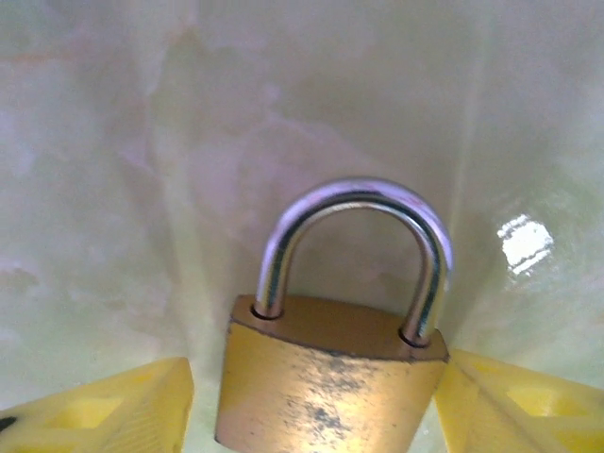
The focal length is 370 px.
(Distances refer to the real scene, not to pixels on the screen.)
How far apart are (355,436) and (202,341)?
44 millimetres

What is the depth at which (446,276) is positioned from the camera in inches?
2.90

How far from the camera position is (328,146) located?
0.075 m

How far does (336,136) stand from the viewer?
74 millimetres

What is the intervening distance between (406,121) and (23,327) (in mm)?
111

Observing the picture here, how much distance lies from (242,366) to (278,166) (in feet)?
0.143

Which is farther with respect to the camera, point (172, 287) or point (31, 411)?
point (172, 287)

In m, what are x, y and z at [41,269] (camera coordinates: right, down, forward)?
(-0.066, 0.011, 0.091)

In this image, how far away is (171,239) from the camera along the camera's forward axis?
0.085 m

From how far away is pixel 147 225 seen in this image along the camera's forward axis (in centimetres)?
8.4

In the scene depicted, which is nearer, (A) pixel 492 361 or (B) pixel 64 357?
(A) pixel 492 361

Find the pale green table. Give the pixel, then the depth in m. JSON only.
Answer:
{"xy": [113, 142], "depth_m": 0.077}

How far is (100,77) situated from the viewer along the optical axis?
72mm

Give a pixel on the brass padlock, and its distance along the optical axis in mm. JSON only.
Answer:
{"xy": [330, 382], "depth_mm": 76}

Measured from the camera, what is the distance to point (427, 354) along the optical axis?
3.03 inches

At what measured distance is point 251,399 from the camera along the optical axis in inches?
3.20

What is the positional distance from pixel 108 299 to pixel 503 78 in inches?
4.01

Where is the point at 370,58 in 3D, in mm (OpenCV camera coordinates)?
(12, -31, 68)

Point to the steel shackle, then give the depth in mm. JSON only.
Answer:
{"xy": [354, 236], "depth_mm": 82}
